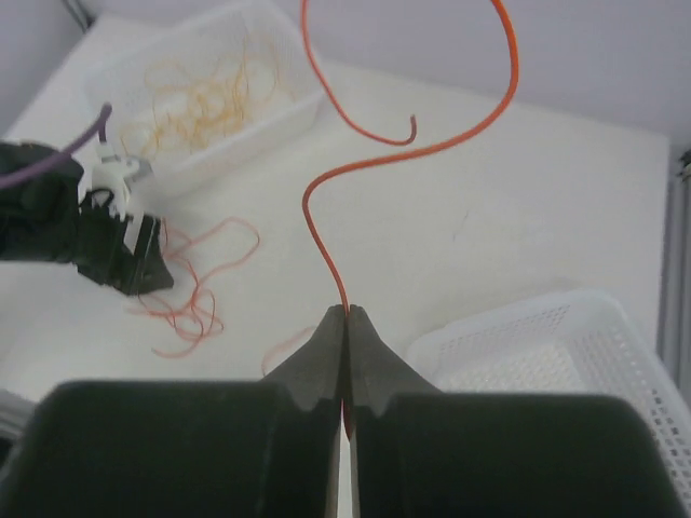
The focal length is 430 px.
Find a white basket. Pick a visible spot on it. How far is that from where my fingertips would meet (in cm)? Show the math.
Where the fingertips would meet: at (348, 307), depth ≈ 14.9 cm
White basket: at (205, 48), depth ≈ 73.4 cm
Forward = object depth - fingertip depth = 73.4 - 14.9 = 58.5 cm
Right of the fingertips ≈ -25.5 cm
Down from the fingertips ≈ -37.8 cm
Total distance = √(forward² + right² + down²) = √(58.5² + (-25.5)² + (-37.8)²) = 74.2 cm
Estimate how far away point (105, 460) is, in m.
0.03
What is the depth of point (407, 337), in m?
0.59
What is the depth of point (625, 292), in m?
0.62
